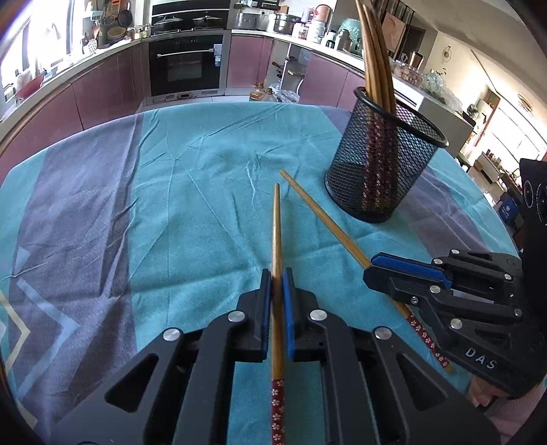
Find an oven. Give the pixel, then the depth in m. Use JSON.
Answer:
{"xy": [186, 65], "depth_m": 1.544}

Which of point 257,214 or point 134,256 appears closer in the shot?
point 134,256

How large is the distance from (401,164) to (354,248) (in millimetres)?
72

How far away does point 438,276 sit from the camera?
3.93 inches

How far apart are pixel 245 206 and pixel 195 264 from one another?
61 millimetres

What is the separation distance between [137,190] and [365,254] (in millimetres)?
197

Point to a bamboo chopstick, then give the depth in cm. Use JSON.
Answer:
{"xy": [276, 223], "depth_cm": 14.9}

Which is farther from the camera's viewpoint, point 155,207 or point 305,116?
point 305,116

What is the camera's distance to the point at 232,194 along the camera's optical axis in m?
0.169

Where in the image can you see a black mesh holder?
[383,154]

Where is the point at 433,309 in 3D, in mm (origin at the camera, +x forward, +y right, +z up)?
(78, 81, -45)

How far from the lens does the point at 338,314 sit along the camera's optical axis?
123 millimetres

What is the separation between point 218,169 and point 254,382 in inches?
6.70

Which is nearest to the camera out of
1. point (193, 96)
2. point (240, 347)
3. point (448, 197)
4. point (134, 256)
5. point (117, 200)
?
point (240, 347)

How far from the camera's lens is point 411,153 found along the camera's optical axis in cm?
12.0

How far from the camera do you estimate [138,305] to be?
10.2 cm

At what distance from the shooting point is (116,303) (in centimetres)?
9.7

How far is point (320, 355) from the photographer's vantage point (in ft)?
0.213

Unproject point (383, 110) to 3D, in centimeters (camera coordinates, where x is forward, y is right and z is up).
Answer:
(11.0, 7.0, 7.2)

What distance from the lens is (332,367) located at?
5.1cm
